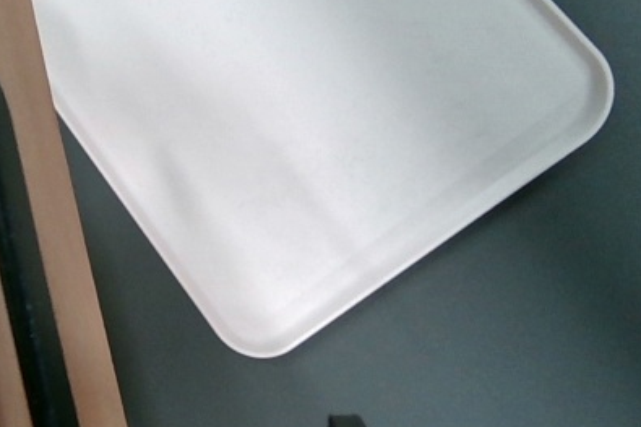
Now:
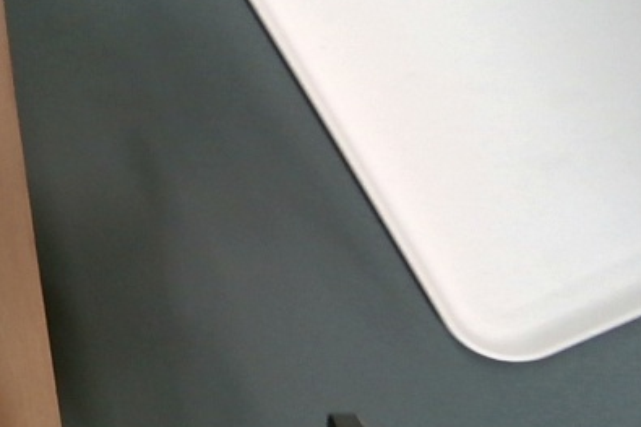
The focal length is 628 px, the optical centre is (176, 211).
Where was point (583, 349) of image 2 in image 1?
[321, 340]
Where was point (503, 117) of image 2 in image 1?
[233, 164]
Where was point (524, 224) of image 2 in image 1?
[261, 246]
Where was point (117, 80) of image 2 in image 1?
out of view
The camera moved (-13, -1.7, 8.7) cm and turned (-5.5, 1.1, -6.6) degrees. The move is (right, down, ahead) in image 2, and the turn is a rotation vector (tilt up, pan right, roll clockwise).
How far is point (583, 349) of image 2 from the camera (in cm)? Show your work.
In image 1: (321, 340)
Lens distortion: small
With the camera's turn undone = (321, 340) rotated by (5.5, -1.1, 6.6) degrees = (294, 293)
Shift in x = 294 − 583 = -289 px
Pixels from centre = 294 − 176 = 118 px
Depth = (focal length × move right − pixels from centre × move ahead) ÷ shift = (628 × (-13) − 118 × 8.7) ÷ (-289) = (-8164 − 1026.6) ÷ (-289) = -9190.6 ÷ (-289) = 31.8 cm
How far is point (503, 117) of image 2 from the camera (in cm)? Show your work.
In image 1: (233, 164)
Lens distortion: small
With the camera's turn undone = (233, 164) rotated by (5.5, -1.1, 6.6) degrees = (230, 109)
Shift in x = 230 − 503 = -273 px
Pixels from centre = 230 − 176 = 54 px
Depth = (focal length × move right − pixels from centre × move ahead) ÷ shift = (628 × (-13) − 54 × 8.7) ÷ (-273) = (-8164 − 469.8) ÷ (-273) = -8633.8 ÷ (-273) = 31.6 cm
